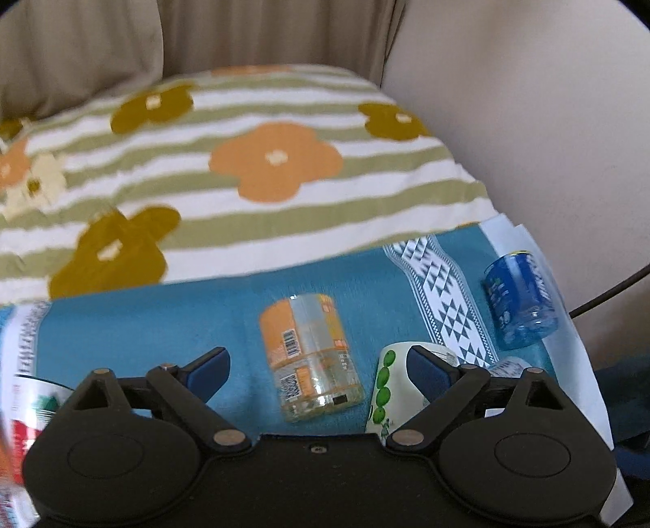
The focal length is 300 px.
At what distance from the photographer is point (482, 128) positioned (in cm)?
72.0

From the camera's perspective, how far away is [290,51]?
0.952m

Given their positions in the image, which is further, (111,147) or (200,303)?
(111,147)

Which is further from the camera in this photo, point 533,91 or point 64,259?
point 533,91

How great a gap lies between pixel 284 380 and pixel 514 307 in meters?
0.218

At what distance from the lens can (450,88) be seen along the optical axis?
0.770 metres

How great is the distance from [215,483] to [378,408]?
16.2 cm

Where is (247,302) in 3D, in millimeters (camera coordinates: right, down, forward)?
(-62, 18, 256)

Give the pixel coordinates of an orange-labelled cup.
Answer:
(310, 355)

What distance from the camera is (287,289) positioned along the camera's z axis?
270 mm

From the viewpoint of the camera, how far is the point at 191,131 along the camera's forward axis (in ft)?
2.077

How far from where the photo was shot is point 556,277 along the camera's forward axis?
617 mm

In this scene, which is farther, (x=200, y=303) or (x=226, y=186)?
(x=226, y=186)

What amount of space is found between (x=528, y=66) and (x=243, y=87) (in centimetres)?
80.2

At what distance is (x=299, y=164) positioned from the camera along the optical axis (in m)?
0.622

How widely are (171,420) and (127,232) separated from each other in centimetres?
54.1

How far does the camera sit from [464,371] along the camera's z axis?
9.8 centimetres

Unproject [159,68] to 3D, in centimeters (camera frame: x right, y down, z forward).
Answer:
(-52.2, -69.5, 70.3)

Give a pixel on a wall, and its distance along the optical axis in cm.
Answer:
(548, 122), 50.8 cm

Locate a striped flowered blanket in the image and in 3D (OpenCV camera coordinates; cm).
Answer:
(243, 163), at (-16.3, -25.5, 60.5)
